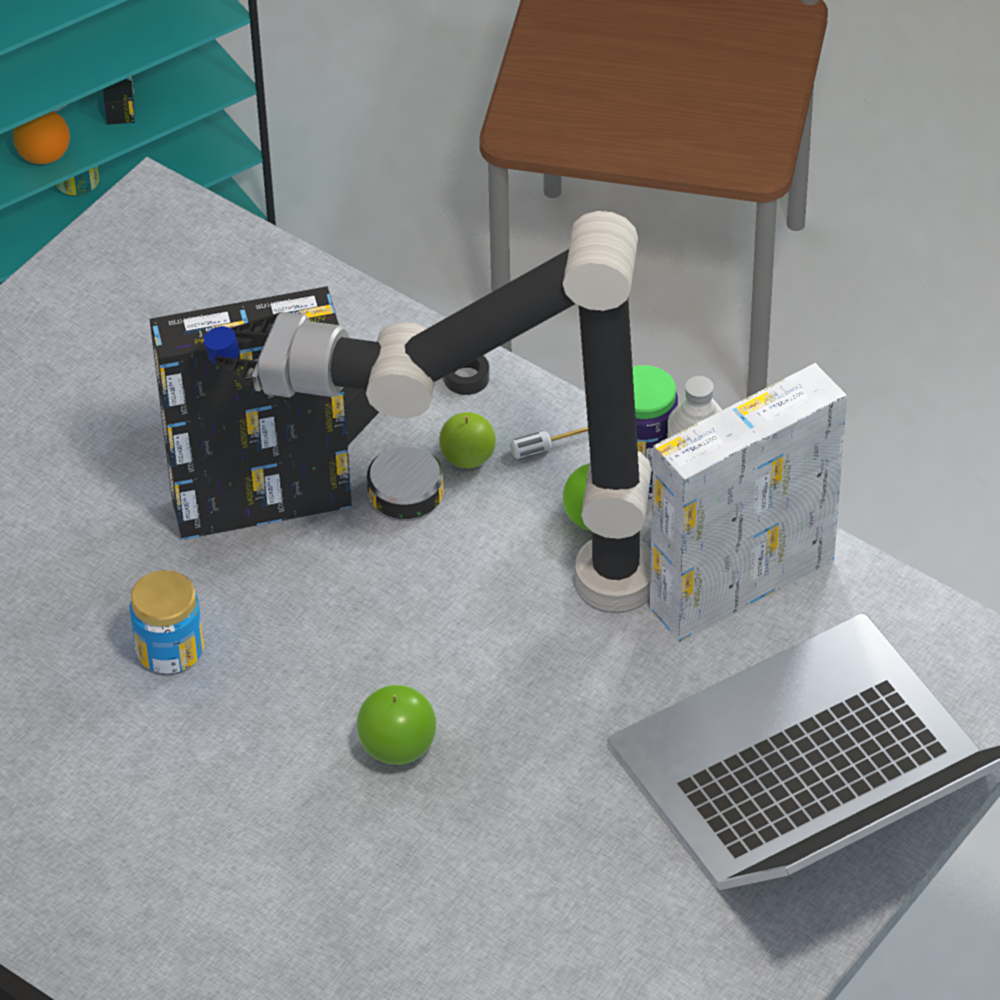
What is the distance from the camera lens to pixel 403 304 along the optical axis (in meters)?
4.40

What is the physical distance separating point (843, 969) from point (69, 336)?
3.998 ft

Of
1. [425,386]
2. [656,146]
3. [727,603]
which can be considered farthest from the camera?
[656,146]

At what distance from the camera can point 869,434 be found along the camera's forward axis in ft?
18.09

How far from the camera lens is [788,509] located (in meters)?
4.01

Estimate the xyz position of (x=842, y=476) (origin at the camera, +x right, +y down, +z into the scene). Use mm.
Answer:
(494, -34, 5463)

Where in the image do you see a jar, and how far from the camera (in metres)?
(166, 622), 3.982 metres

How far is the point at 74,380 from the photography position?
14.206 feet

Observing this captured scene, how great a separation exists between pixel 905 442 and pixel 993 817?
0.68 meters

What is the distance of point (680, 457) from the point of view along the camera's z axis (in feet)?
12.73

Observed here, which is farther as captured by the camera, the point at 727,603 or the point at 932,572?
the point at 932,572

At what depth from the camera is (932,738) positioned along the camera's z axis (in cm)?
396.0

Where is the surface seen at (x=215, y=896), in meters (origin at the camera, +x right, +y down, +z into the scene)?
(-0.290, 0.404, 3.860)

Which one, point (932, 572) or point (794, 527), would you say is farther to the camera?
point (932, 572)

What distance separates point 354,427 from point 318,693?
1.194ft

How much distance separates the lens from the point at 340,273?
4.43m

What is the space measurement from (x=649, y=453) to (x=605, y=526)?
17.0 cm

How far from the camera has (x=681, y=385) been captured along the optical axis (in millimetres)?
5584
